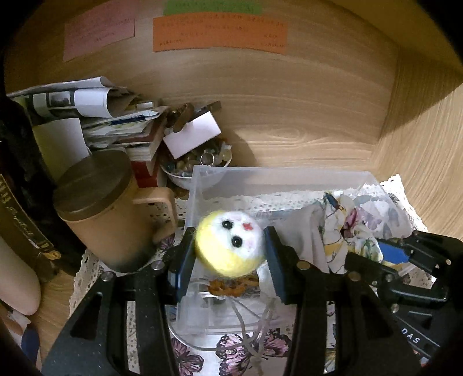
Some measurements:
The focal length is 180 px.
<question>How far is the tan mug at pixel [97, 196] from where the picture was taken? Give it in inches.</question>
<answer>Approximately 4.1 inches.</answer>
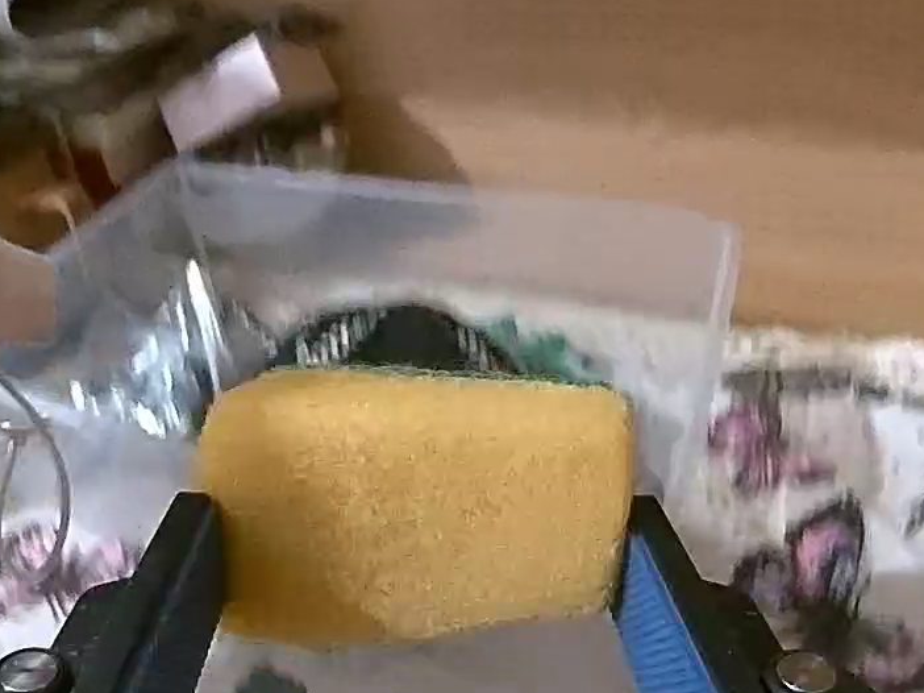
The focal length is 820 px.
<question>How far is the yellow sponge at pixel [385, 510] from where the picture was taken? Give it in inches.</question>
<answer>Approximately 4.3 inches.</answer>
